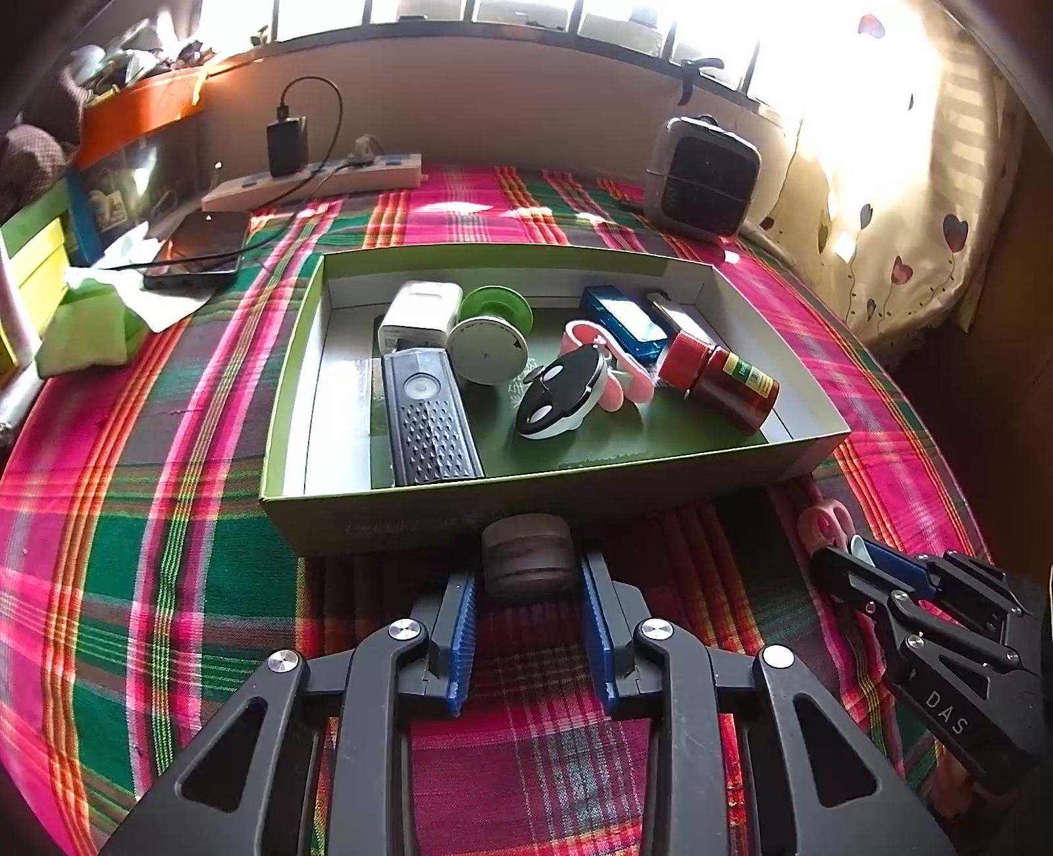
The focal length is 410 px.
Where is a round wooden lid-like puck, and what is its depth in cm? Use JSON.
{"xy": [527, 557], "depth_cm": 10.5}
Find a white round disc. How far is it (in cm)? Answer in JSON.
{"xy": [487, 349], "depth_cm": 16.1}
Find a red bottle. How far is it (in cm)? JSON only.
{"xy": [721, 382], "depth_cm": 17.0}
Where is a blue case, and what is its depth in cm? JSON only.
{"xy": [622, 323], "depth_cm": 20.0}
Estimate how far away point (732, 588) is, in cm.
13.5
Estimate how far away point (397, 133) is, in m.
0.409
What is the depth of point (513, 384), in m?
0.180
